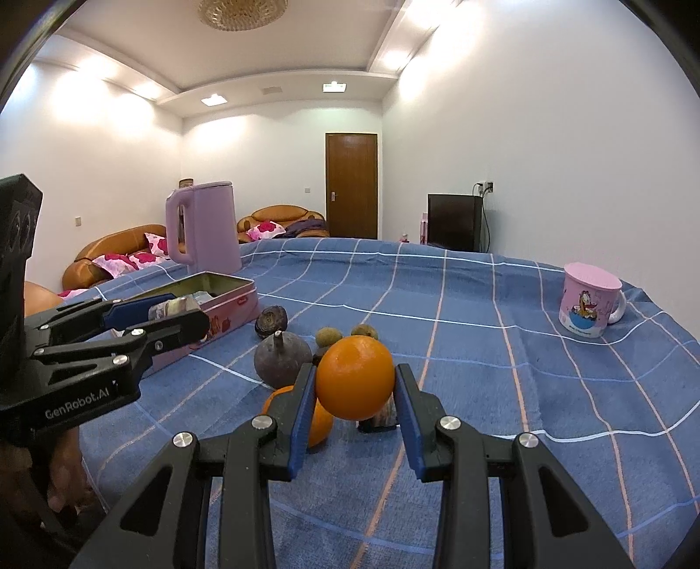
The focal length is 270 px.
Taking the large round orange near (355, 370) as reference, the tall lilac plastic kettle appears on the left side in the photo.
The vertical direction in the picture that takes the tall lilac plastic kettle to the large round orange near (355, 370) is down.
Pushing the tall lilac plastic kettle to the dark wrinkled fruit near (271, 321) moves it, in depth from the camera, closer
toward the large round orange near (355, 370), the camera-relative depth direction for the dark wrinkled fruit near (271, 321): closer
